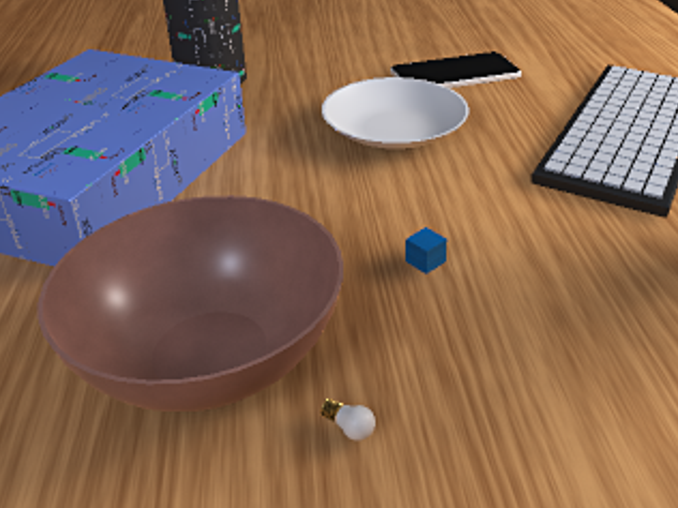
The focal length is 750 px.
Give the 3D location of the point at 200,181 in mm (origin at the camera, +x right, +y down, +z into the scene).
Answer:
(-131, -72, 737)

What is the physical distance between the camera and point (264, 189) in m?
0.721

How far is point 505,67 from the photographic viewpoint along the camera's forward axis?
91.6 centimetres

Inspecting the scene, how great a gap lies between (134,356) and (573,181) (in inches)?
16.15

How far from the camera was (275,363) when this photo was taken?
453 mm

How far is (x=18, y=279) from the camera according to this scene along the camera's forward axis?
0.628 m

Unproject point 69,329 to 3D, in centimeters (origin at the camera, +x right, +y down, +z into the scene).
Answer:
(-17.1, 4.6, 51.4)

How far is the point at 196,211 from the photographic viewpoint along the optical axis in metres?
0.584

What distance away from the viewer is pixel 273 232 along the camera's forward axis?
57.9 cm

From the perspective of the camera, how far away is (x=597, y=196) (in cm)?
67.9

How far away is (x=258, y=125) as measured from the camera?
0.826 meters

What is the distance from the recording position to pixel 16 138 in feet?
2.189

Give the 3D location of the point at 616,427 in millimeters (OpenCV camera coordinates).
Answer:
(178, 111, 477)
